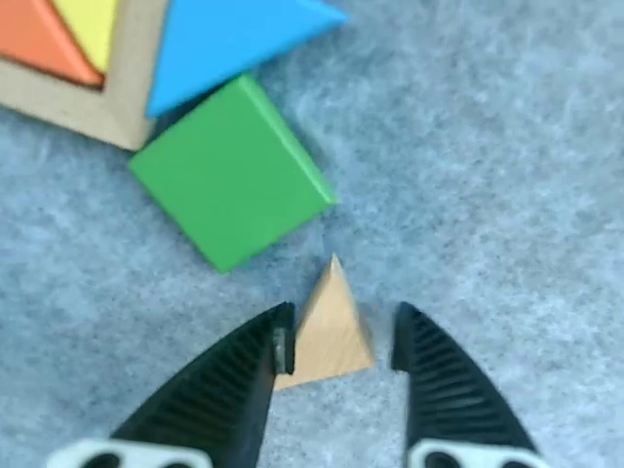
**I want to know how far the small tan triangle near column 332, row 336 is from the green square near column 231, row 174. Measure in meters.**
0.052 m.

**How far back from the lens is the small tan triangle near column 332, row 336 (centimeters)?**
12.1 cm.

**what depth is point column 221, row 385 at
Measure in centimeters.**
9.0 cm.

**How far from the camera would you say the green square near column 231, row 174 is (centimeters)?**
10.2 cm.

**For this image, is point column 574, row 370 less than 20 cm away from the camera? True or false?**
True.

